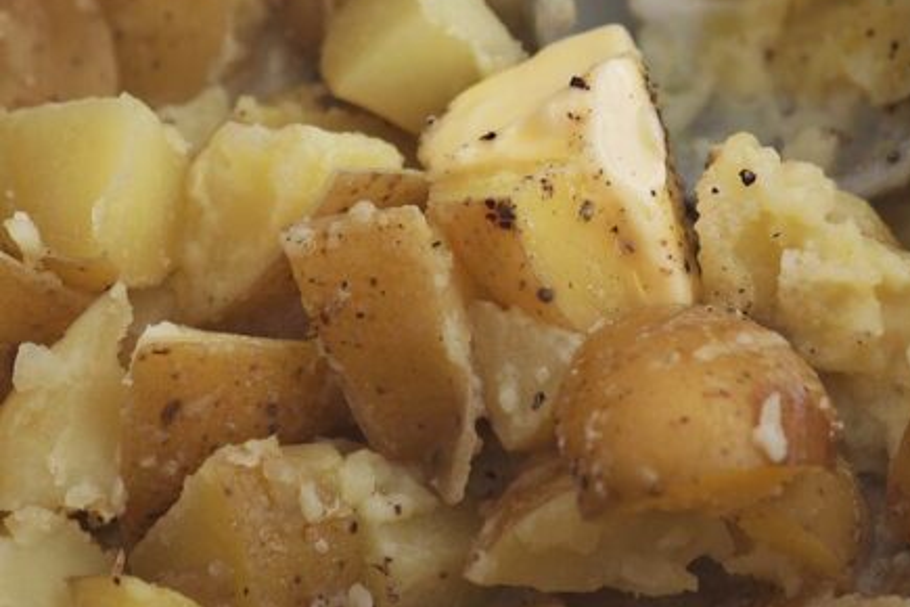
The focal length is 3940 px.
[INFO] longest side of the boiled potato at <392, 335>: 42 mm.
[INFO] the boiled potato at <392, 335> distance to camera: 544 mm.
